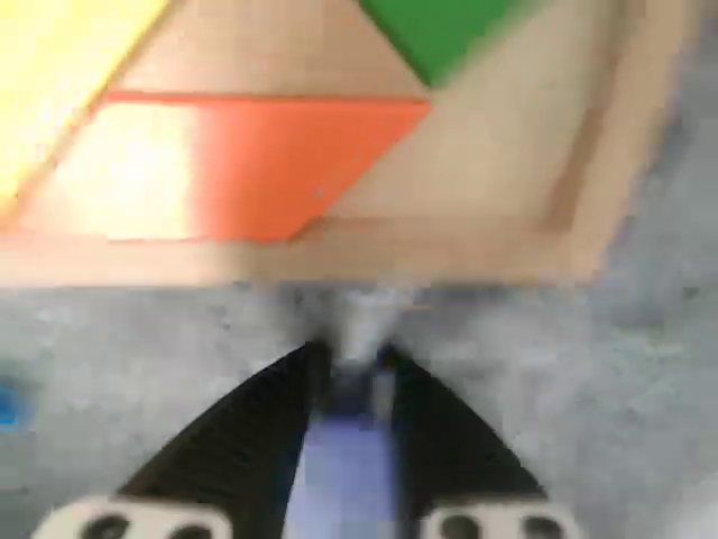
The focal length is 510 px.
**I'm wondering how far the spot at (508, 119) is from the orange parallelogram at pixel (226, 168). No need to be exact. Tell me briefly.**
Roughly 47 millimeters in a straight line.

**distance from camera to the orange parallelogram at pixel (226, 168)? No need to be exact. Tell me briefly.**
About 81 millimeters.

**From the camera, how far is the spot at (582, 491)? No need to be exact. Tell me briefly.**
Its depth is about 172 millimeters.

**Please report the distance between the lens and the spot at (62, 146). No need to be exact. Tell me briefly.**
Roughly 77 millimeters from the viewpoint.

